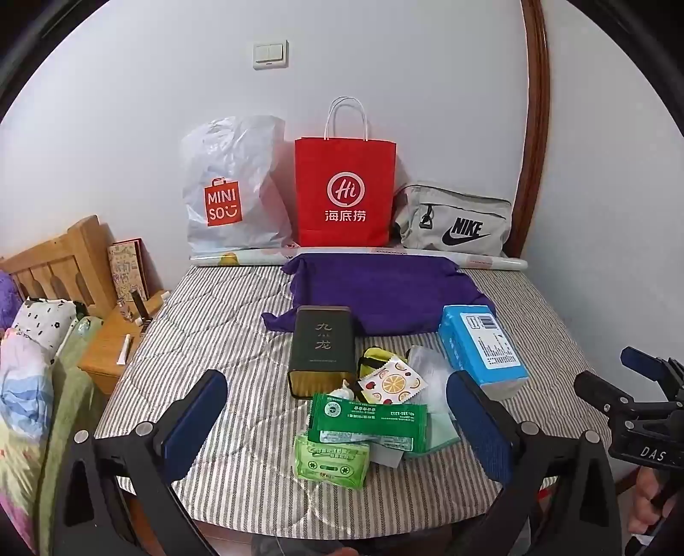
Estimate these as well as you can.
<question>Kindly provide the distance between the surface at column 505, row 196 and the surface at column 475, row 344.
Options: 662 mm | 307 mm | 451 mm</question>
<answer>662 mm</answer>
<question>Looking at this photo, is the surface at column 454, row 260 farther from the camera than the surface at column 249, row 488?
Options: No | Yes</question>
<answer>Yes</answer>
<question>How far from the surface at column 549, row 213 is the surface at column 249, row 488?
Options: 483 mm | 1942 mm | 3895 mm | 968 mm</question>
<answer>968 mm</answer>
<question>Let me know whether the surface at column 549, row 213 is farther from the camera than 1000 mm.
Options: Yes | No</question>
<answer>No</answer>
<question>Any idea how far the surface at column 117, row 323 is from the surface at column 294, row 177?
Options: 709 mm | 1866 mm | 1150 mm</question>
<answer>709 mm</answer>
